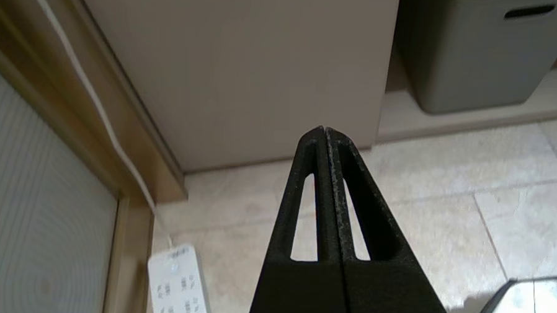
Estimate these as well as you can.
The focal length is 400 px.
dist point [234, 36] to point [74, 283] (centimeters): 39.9
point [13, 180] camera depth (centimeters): 44.9
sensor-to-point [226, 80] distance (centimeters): 63.2
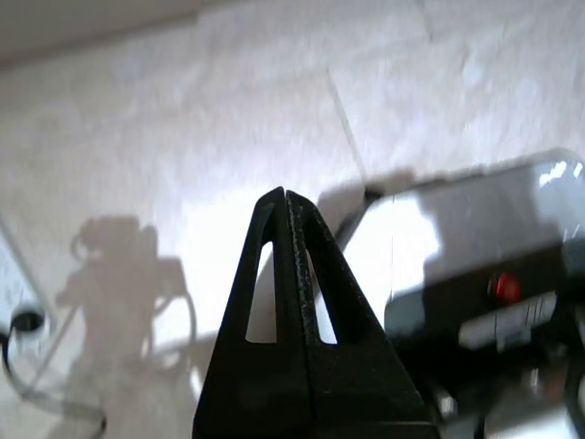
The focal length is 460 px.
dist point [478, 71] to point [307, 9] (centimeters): 30.7
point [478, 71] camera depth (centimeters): 81.0
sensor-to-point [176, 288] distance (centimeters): 66.6
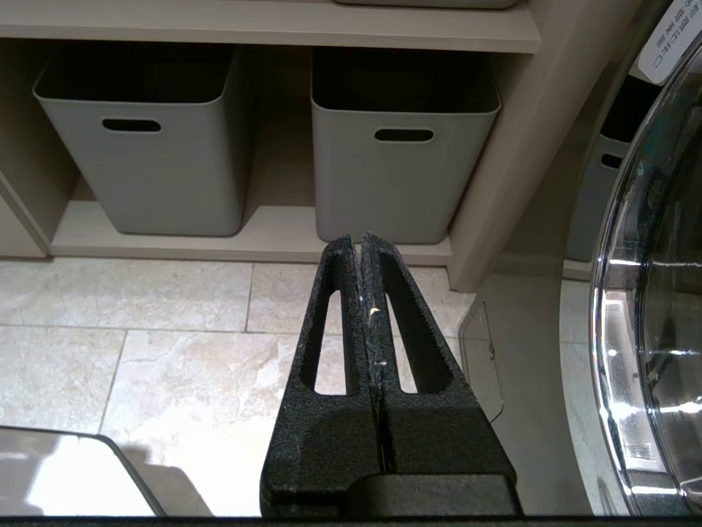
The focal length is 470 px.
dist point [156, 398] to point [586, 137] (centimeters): 66.1
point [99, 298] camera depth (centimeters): 78.8
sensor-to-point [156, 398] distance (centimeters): 70.2
